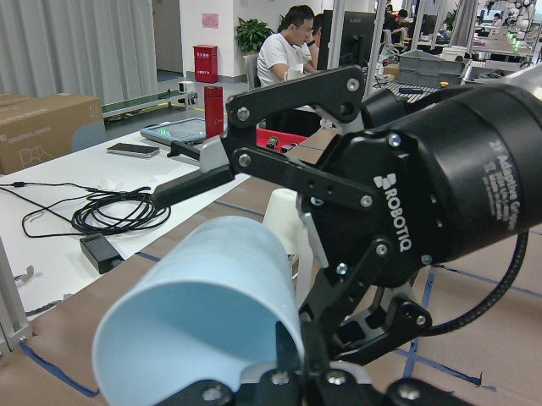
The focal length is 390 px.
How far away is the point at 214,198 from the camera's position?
3.488 feet

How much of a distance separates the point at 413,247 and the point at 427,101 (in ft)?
0.28

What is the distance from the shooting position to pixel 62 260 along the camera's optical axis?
78.2 cm

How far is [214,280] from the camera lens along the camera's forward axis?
0.442 feet

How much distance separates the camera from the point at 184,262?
0.15 metres

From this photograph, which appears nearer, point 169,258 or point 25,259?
point 169,258

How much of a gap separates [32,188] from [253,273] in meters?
1.12

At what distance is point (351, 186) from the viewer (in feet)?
0.56

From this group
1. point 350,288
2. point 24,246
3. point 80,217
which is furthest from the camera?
point 80,217

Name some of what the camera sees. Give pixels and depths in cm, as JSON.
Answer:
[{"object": "cup", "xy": [204, 314], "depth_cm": 19.7}]

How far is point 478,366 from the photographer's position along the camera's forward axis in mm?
509

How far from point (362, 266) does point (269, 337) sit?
56 mm

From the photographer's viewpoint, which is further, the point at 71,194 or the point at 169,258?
the point at 71,194

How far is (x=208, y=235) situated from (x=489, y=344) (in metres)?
0.52

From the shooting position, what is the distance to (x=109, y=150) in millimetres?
1329

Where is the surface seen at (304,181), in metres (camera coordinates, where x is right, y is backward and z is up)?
(0.013, -0.169, 0.009)

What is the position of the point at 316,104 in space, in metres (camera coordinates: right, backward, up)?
(0.018, -0.168, 0.042)

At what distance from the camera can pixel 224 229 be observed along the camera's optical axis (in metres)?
0.19
